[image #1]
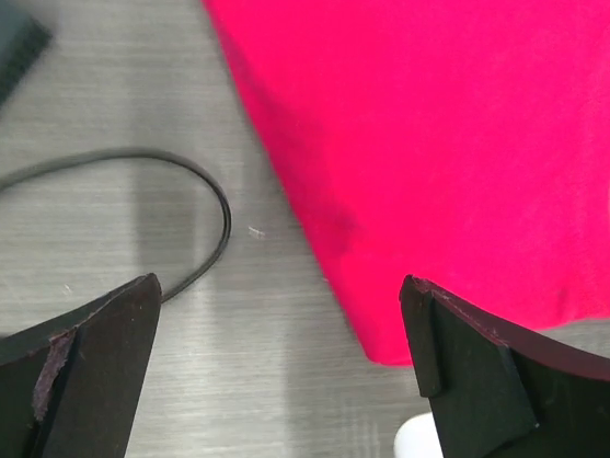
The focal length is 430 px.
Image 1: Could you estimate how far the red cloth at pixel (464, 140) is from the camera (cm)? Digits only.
21.0
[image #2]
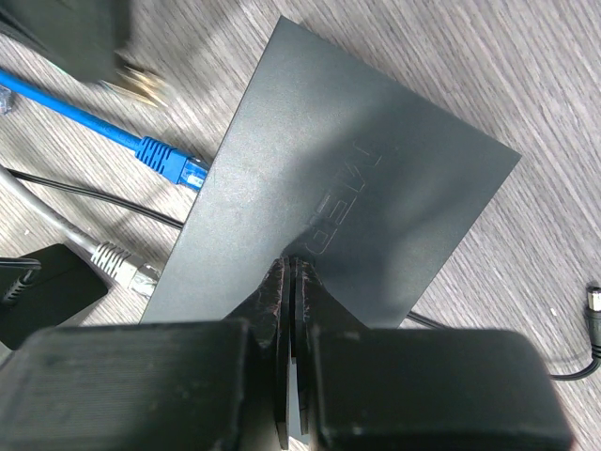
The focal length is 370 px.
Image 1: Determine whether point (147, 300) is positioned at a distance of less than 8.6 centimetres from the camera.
No
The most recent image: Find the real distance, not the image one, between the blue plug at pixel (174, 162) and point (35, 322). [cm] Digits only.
8.9
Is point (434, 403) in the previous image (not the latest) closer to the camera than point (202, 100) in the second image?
Yes
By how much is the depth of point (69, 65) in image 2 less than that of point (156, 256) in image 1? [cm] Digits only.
9.3
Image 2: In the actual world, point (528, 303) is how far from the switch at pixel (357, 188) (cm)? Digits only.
10.5
